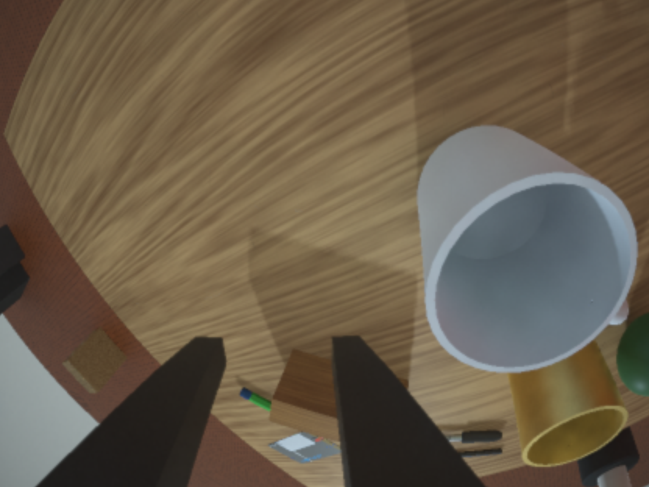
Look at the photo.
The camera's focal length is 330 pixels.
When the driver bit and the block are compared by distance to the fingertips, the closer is the block.
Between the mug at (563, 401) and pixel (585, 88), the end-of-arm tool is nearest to the mug at (563, 401).
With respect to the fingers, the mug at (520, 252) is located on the right.
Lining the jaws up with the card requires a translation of 0.2 centimetres to the right and 25.8 centimetres down.
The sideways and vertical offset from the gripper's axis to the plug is 15.9 centimetres to the right and 18.4 centimetres down.
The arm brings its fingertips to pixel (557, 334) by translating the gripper 10.6 centimetres to the right, 1.1 centimetres down and 1.0 centimetres forward.
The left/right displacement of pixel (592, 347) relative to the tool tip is 17.9 centimetres to the right.
